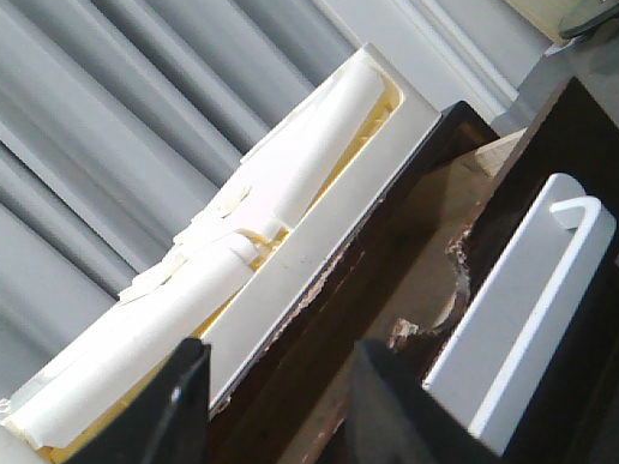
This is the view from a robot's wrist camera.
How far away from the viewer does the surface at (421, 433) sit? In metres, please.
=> 0.080 m
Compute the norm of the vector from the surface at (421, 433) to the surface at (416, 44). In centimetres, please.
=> 111.9 cm
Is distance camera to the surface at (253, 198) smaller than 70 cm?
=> yes
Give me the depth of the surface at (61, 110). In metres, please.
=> 0.823 m
